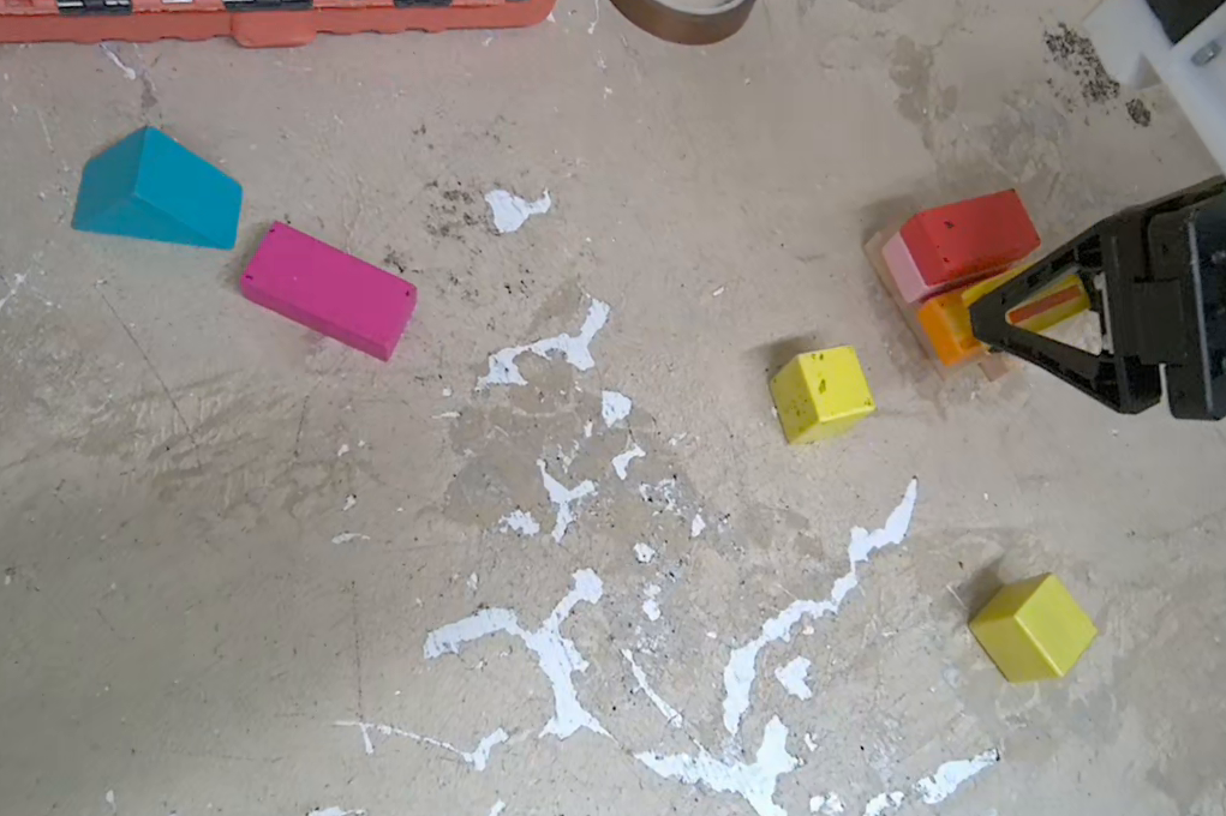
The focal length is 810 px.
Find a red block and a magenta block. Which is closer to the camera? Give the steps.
Red block: at (969, 239), depth ~ 37.1 cm
Magenta block: at (312, 285), depth ~ 31.5 cm
Depths: 31.5 < 37.1
Closer to the camera: magenta block
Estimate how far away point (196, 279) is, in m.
0.320
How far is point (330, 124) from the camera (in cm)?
35.6
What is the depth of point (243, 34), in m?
0.345
